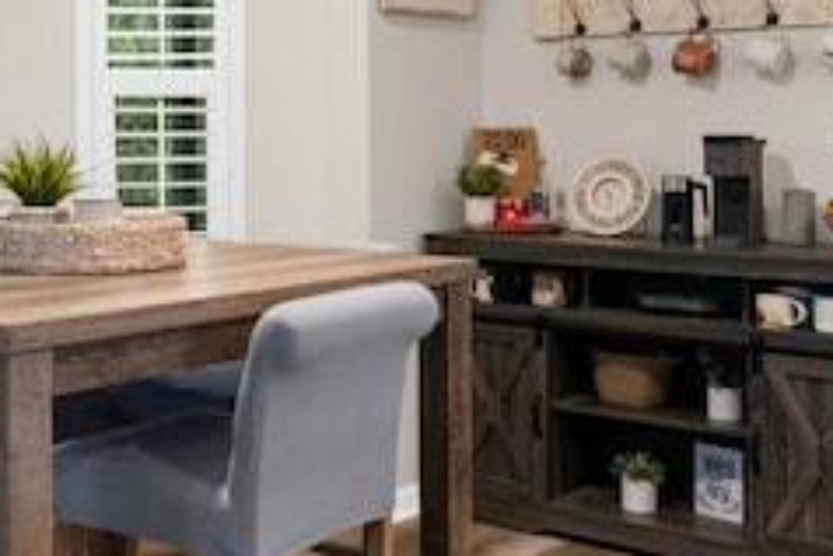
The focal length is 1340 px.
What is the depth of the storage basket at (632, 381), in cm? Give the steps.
Edge pixels: (592, 380), (672, 380)
True span: about 23.1 cm
Span in the image = 672 - 592 = 80 px
Depth = focal length * true span / span in the image = 1340 * 23.1 / 80 = 386.9 cm
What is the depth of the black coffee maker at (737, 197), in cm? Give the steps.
Edge pixels: (733, 134), (733, 244)
True span: about 31.5 cm
Span in the image = 244 - 134 = 110 px
Depth = focal length * true span / span in the image = 1340 * 31.5 / 110 = 383.7 cm
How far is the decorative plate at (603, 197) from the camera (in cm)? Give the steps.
Edge pixels: (564, 197), (652, 197)
True span: about 26.9 cm
Span in the image = 652 - 564 = 88 px
Depth = focal length * true span / span in the image = 1340 * 26.9 / 88 = 409.6 cm
